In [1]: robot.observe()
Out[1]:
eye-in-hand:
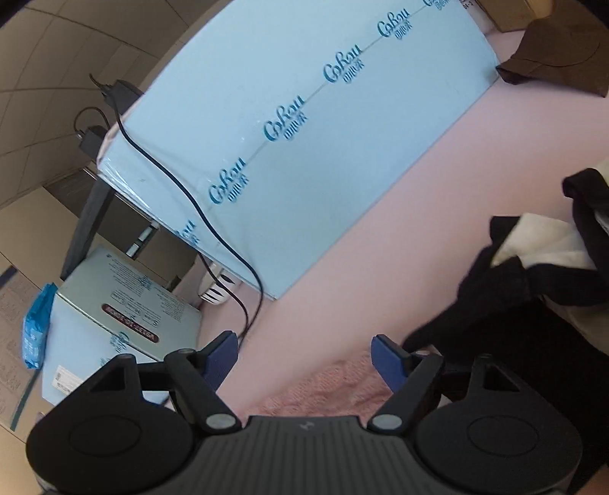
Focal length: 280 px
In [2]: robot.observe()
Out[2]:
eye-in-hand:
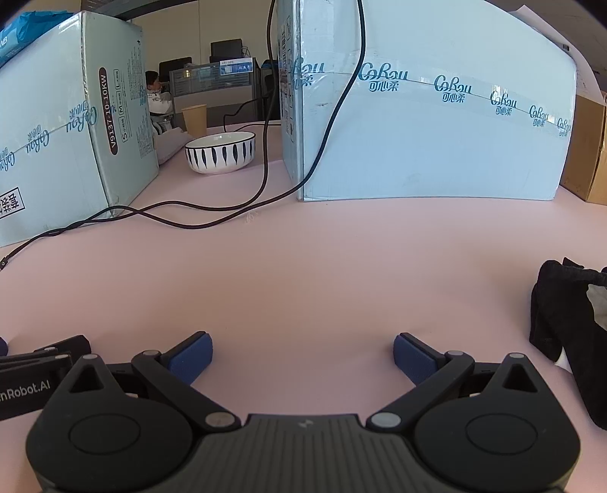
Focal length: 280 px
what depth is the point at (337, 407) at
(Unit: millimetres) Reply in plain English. It's 125 millimeters away.
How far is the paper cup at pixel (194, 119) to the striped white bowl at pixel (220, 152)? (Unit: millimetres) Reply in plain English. Roughly 420 millimeters.
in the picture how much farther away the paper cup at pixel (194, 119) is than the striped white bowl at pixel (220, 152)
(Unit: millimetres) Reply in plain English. The paper cup at pixel (194, 119) is 292 millimeters farther back.
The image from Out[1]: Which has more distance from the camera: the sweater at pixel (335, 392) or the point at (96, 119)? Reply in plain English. The point at (96, 119) is more distant.
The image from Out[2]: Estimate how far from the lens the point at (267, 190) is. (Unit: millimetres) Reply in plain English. Roughly 332 millimeters from the viewpoint.
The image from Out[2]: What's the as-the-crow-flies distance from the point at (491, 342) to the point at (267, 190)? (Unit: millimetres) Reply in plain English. Around 284 millimeters, point to point.
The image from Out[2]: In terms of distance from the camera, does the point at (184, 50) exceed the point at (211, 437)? yes
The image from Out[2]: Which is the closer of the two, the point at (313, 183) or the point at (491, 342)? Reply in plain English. The point at (491, 342) is nearer the lens.
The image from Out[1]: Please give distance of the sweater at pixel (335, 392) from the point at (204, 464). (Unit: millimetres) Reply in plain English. Somewhere around 168 millimeters.
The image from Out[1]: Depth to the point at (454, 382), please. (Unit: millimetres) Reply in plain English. 81 millimeters from the camera.
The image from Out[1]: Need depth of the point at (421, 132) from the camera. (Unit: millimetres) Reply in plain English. I'd say 281 millimeters.
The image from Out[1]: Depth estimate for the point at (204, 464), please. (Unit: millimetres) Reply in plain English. That's 41 millimeters.
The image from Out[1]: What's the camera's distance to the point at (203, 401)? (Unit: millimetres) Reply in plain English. Depth: 63 millimeters.
